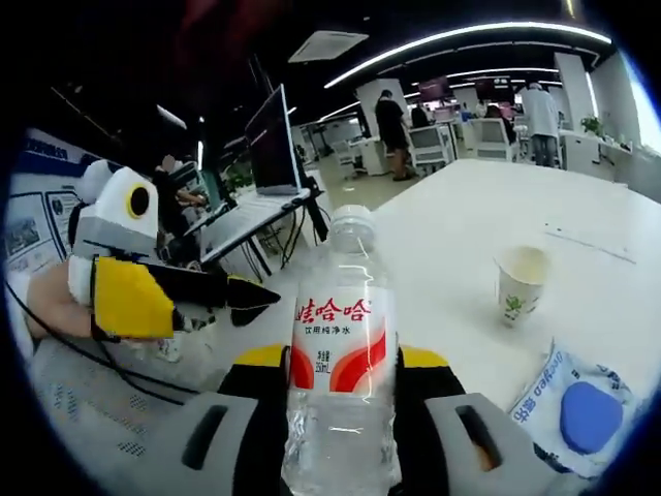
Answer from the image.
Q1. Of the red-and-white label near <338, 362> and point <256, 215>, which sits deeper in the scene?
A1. Point <256, 215>.

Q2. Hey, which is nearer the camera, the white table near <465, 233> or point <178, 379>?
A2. Point <178, 379>.

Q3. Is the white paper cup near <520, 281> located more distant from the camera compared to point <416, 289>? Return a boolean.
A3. False

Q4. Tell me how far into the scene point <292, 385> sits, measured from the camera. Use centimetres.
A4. 8.0 cm.

